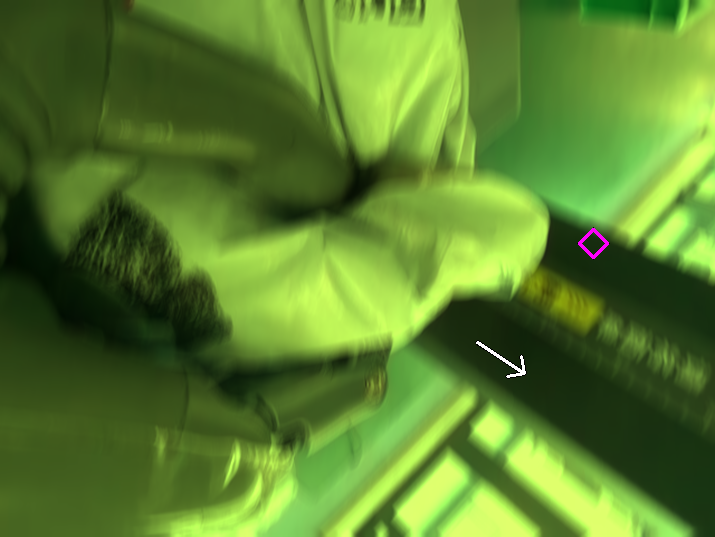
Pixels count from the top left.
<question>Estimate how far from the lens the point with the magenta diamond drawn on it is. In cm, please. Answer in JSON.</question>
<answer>{"answer_cm": 33.2}</answer>
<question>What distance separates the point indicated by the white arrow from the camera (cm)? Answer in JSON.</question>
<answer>{"answer_cm": 28.9}</answer>
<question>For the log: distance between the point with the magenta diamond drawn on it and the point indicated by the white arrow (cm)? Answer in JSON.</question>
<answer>{"answer_cm": 10.9}</answer>
